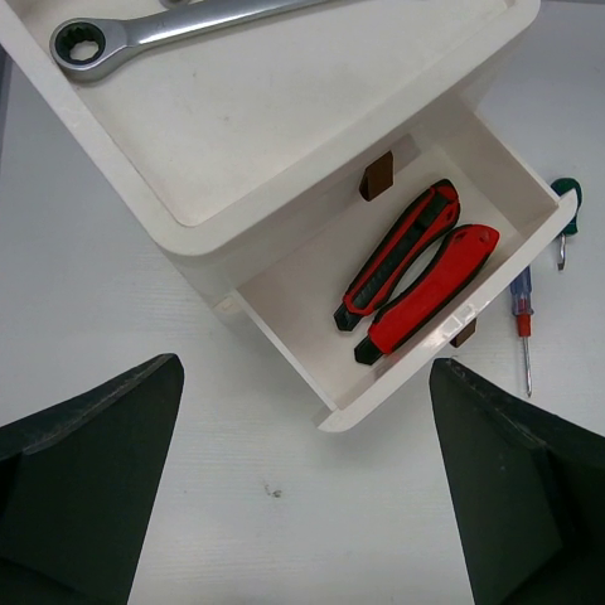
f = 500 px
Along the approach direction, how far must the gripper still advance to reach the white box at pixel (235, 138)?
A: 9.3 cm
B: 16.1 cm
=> B
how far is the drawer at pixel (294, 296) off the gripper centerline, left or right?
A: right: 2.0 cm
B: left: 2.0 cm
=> B
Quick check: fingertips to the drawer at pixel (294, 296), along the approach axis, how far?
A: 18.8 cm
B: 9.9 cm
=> A
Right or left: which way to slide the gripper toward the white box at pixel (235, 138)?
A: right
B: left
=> B
